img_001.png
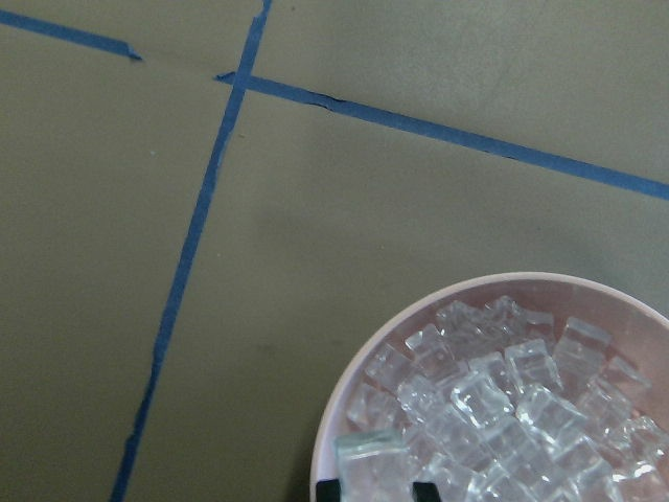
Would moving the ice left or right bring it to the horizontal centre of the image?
Left.
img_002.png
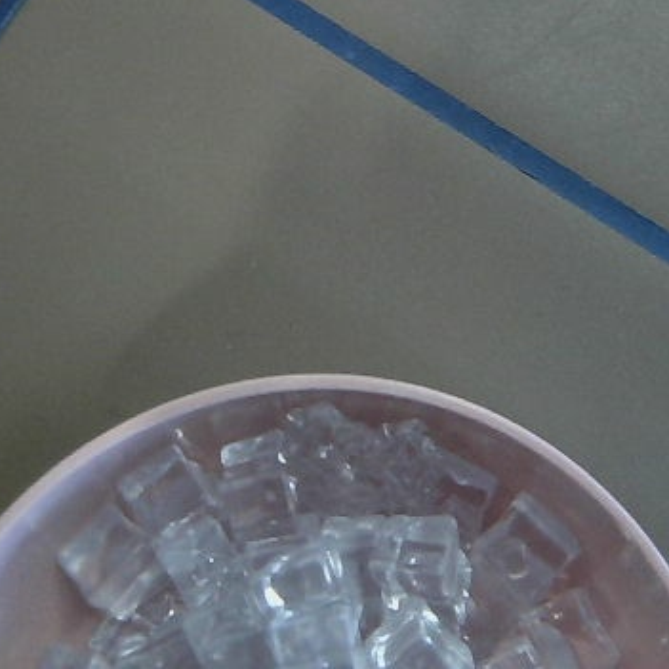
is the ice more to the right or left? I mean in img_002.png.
Left.
